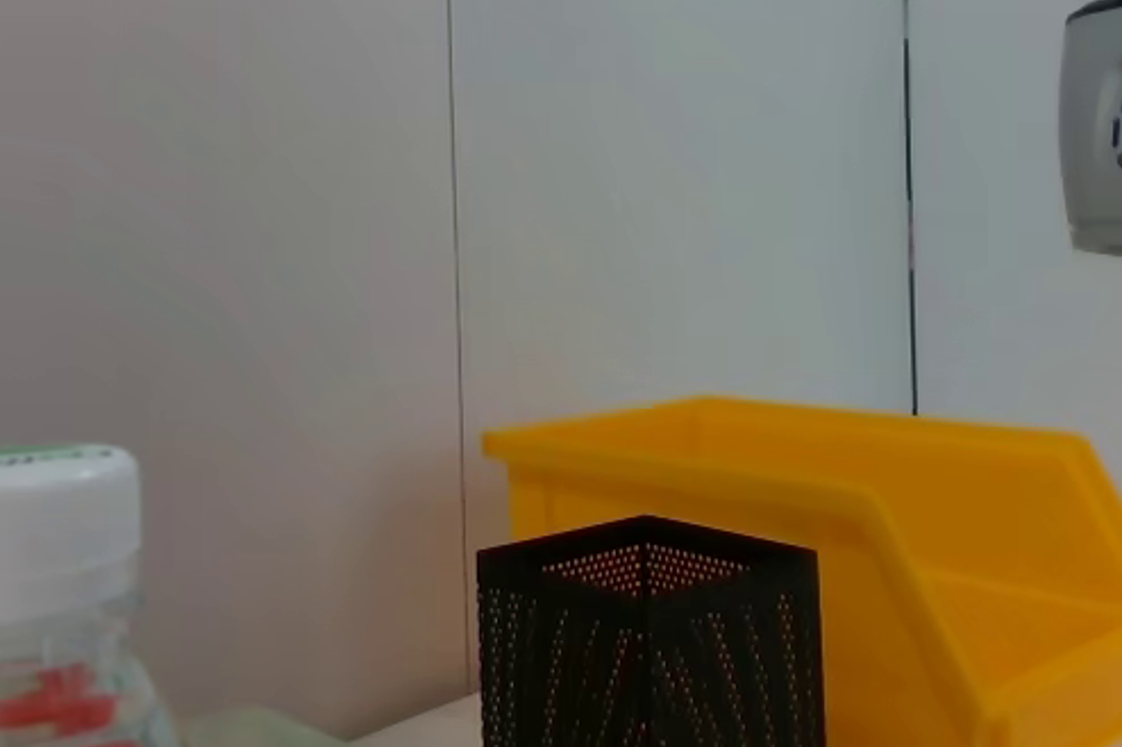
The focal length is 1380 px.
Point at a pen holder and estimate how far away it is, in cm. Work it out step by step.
Position in the image: (648, 648)
Edges: (480, 643), (821, 643)
Size in the image = 821 - 480 = 341 px
Real size ≈ 9.5 cm
Depth = focal length × real size / size in the image = 1380 × 9.5 / 341 = 38.4 cm
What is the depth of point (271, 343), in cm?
54.5
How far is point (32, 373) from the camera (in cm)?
47.5
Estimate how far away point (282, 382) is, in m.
0.549
